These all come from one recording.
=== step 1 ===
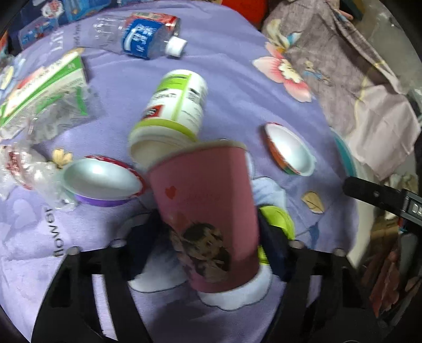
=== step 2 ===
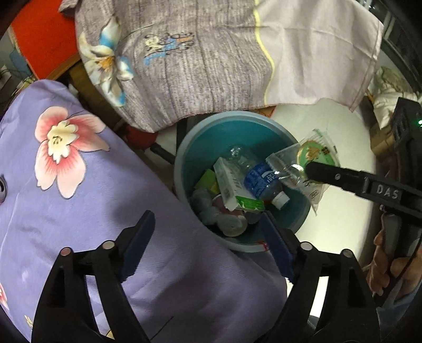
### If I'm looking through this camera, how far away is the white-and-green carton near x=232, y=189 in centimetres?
approx. 30.2cm

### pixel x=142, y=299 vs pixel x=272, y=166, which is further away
pixel x=272, y=166

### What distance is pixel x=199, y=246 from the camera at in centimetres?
approx. 14.1cm

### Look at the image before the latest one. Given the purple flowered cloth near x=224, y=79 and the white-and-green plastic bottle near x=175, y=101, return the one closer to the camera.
the white-and-green plastic bottle

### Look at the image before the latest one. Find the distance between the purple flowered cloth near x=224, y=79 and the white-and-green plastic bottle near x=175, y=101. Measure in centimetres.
approx. 13.3cm

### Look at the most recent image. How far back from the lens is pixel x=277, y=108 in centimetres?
approx. 87.5cm

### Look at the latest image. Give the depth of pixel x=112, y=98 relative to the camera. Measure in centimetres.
approx. 34.6cm

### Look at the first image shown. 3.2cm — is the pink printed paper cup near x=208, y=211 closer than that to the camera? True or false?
false

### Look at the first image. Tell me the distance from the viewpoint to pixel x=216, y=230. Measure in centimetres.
approx. 7.7cm

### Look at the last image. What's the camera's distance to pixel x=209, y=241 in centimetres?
approx. 15.2cm

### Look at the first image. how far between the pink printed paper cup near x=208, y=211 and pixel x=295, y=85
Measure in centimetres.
approx. 29.5cm

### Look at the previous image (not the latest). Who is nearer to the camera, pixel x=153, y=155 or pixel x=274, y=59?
pixel x=153, y=155

